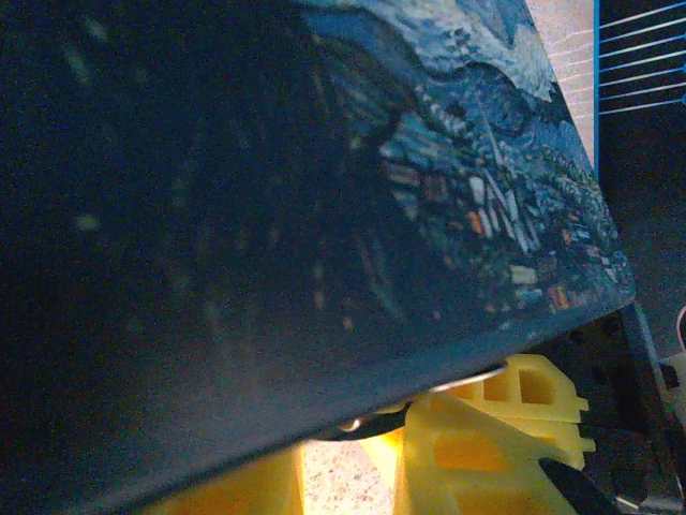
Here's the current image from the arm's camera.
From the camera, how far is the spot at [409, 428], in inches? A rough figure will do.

3 inches

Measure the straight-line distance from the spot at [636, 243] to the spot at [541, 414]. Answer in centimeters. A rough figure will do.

57 centimeters

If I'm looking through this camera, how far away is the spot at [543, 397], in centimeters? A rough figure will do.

13 centimeters

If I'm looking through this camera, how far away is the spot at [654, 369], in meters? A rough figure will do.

0.13 meters

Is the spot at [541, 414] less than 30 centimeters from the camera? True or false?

True

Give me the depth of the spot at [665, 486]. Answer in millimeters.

116 millimeters

